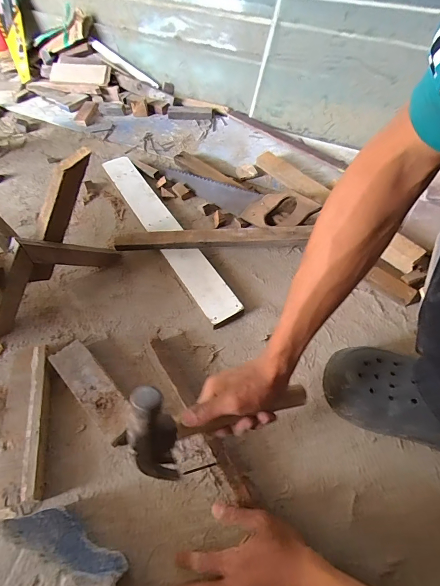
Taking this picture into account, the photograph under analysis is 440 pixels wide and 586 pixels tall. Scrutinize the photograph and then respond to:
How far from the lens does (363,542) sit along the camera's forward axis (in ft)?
1.32

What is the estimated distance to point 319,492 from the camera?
0.43 metres

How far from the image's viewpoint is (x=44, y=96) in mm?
931

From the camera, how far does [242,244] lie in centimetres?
62.5

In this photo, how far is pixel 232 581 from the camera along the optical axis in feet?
1.13

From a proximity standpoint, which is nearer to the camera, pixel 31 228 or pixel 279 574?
pixel 279 574

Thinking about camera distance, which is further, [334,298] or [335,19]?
[335,19]

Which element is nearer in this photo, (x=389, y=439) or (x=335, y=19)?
(x=389, y=439)

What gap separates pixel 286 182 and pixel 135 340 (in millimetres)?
465

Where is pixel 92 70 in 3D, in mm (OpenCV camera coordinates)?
(-347, -606, 889)

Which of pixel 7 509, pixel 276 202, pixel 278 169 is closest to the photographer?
pixel 7 509

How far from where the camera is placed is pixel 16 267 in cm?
49.5

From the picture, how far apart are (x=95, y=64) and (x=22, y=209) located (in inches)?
19.14

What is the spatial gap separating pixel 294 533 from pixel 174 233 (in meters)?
0.49

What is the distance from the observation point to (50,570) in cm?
33.3

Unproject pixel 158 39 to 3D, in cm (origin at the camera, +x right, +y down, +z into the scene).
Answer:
(-17.5, -71.4, 92.0)

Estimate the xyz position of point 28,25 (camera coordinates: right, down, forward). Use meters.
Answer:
(-0.579, -0.810, 0.986)

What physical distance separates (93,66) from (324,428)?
1039 millimetres

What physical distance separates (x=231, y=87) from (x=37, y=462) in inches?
38.09

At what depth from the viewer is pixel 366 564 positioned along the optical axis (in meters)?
0.39

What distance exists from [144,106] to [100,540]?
37.77 inches

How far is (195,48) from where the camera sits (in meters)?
0.90

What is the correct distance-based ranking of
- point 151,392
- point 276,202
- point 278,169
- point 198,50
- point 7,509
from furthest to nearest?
point 198,50
point 278,169
point 276,202
point 7,509
point 151,392
